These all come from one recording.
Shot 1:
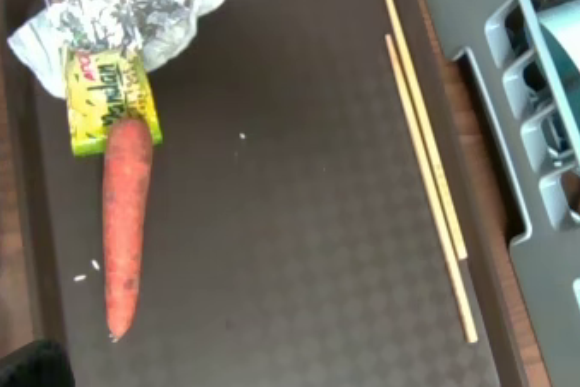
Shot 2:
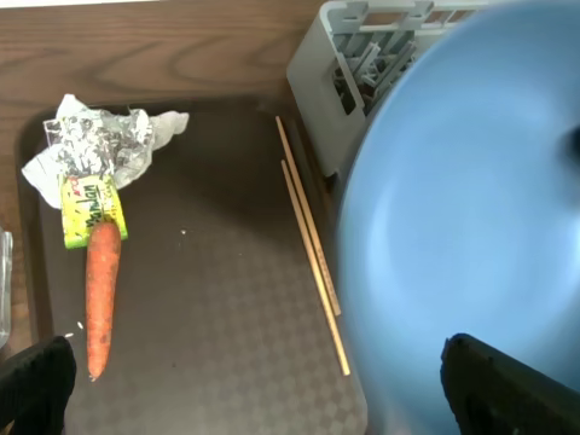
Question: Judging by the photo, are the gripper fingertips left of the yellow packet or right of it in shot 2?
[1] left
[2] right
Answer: [2]

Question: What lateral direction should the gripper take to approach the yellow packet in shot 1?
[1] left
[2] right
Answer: [1]

